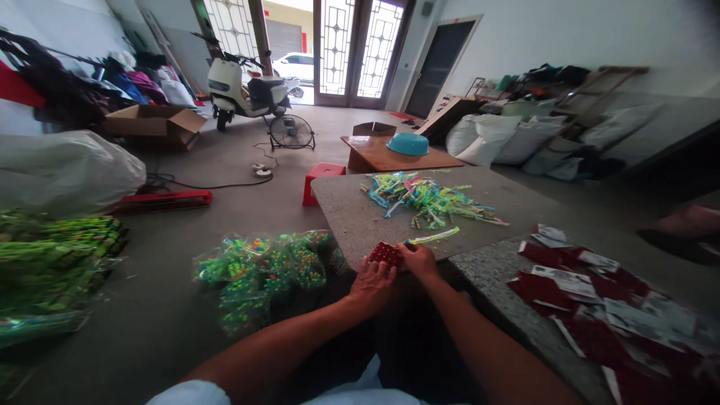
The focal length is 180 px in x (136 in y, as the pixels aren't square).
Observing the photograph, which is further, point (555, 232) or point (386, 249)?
point (555, 232)

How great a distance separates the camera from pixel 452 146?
275.4cm

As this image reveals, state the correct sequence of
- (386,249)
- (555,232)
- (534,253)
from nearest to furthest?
(386,249), (534,253), (555,232)

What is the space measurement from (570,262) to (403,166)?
0.90 metres

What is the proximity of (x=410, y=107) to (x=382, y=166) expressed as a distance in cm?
582.6

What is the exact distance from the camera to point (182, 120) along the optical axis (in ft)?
5.33

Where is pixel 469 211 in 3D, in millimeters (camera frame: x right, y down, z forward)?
(503, 34, 763)

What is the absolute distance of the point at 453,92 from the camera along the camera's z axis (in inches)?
218.24

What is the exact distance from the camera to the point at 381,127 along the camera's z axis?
1.79 m

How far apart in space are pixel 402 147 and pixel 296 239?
1.10m

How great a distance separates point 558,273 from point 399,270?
50.1 cm

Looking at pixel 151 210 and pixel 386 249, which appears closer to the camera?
pixel 386 249

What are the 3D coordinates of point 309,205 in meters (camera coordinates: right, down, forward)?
(-0.316, 0.000, 1.346)

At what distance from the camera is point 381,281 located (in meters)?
0.41

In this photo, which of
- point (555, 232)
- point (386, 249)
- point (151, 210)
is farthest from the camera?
point (151, 210)

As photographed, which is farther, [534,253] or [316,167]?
[316,167]

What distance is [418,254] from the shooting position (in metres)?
0.43

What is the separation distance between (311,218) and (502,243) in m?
1.05

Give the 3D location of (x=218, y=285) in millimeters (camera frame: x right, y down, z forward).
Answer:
(-526, 419, 704)

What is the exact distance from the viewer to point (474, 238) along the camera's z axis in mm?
659

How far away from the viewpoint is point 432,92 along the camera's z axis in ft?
15.06

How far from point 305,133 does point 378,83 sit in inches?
167.46

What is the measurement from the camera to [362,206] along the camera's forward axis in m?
0.72
